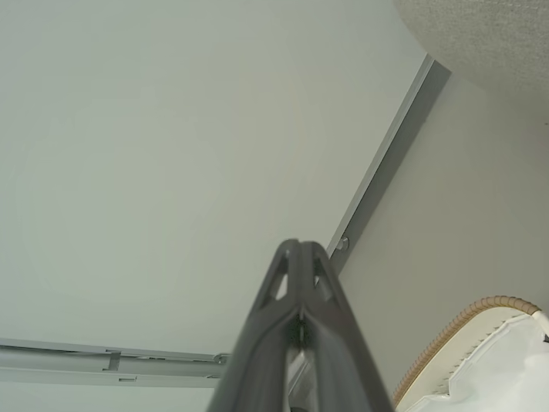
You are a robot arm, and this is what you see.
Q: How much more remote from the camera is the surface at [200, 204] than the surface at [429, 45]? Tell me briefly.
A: That's about 38.4 cm.
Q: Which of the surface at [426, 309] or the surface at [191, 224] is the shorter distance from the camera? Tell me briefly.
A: The surface at [426, 309], by the look of it.
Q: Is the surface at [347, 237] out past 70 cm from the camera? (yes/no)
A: yes
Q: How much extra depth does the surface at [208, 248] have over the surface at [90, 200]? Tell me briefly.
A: Depth difference is 10.6 cm.
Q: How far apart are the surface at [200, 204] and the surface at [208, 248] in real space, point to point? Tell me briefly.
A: Around 10.9 cm, point to point.
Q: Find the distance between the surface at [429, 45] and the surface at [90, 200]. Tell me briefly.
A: About 60.3 cm, straight-line.
